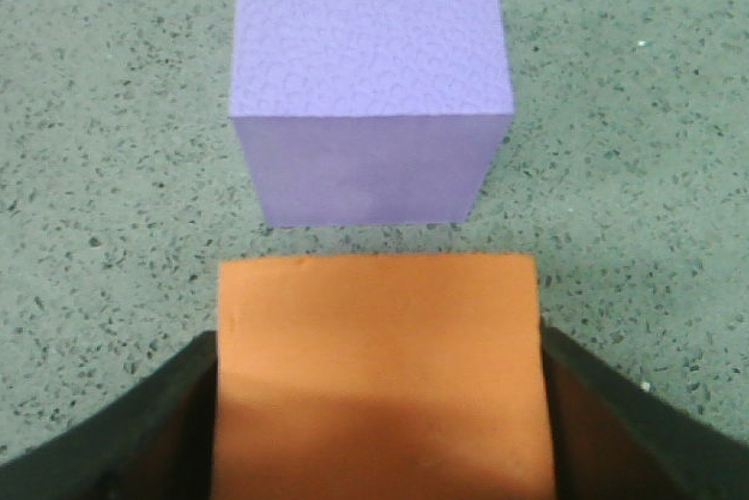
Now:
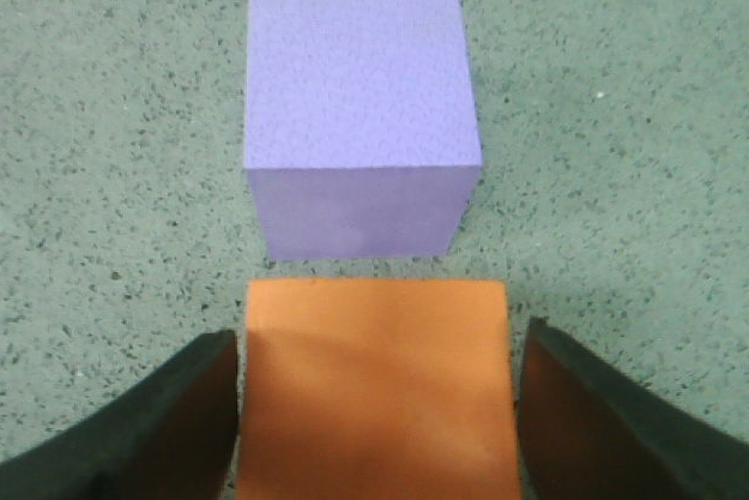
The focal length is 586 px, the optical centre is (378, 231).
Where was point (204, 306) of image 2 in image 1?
[193, 277]
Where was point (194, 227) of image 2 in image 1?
[183, 188]
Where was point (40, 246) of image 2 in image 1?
[11, 208]
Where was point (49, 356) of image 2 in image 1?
[19, 331]
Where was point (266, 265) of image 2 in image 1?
[263, 232]
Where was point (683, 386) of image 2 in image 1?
[735, 371]
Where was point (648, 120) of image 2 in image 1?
[696, 71]
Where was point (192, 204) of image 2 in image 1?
[181, 163]
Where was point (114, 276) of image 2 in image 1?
[93, 242]
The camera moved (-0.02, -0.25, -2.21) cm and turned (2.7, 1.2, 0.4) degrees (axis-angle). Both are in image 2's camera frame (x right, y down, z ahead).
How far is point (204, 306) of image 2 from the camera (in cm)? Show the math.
In image 1: (193, 277)
Lens distortion: small
With the camera's turn undone = (193, 277) rotated by (-2.7, -1.2, -0.4) degrees = (179, 307)
Parallax in x = 179 − 204 = -25 px
Pixels from centre = 179 − 378 = -199 px
Depth = (focal length × move right − pixels from centre × move ahead) ÷ parallax = (586 × (-0.02) − (-199) × (-2.21)) ÷ (-25) = (-11.72 − 439.79) ÷ (-25) = -451.51 ÷ (-25) = 18.1 cm
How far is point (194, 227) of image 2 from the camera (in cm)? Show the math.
In image 1: (183, 188)
Lens distortion: small
With the camera's turn undone = (183, 188) rotated by (-2.7, -1.2, -0.4) degrees = (170, 217)
Parallax in x = 170 − 194 = -24 px
Pixels from centre = 170 − 378 = -208 px
Depth = (focal length × move right − pixels from centre × move ahead) ÷ parallax = (586 × (-0.02) − (-208) × (-2.21)) ÷ (-24) = (-11.72 − 459.68) ÷ (-24) = -471.4 ÷ (-24) = 19.6 cm
